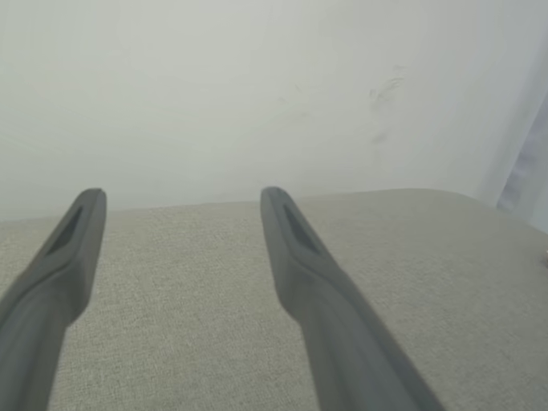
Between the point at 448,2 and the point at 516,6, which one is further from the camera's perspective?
the point at 516,6

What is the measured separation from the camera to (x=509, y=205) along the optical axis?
118.2 centimetres

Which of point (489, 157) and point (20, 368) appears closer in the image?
point (20, 368)

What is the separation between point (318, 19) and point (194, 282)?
51.5cm

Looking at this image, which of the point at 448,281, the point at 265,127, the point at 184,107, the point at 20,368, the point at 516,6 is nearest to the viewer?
the point at 20,368

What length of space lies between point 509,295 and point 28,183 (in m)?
0.61

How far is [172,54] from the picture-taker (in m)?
0.56

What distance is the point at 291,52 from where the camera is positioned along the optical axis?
66.2cm

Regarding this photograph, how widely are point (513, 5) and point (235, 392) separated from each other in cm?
96.4

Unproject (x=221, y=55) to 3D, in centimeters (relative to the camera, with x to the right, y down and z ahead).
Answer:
(-8.1, -23.7, 60.0)

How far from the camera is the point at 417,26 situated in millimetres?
770

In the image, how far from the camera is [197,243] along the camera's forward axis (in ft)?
1.32

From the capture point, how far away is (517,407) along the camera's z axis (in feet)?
1.01

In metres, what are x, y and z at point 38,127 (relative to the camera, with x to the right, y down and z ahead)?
(-0.336, -0.111, 0.507)

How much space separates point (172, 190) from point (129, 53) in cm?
24.5

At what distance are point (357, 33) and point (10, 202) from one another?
2.128 ft

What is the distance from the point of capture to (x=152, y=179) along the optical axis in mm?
642

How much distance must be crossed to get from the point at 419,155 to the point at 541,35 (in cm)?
38.8

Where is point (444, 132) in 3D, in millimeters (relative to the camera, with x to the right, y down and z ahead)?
(381, -169, 956)

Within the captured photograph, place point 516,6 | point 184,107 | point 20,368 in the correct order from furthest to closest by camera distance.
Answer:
point 516,6, point 184,107, point 20,368

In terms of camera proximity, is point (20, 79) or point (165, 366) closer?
point (165, 366)

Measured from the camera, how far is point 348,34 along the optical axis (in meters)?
0.70

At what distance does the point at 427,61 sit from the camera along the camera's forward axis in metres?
0.82
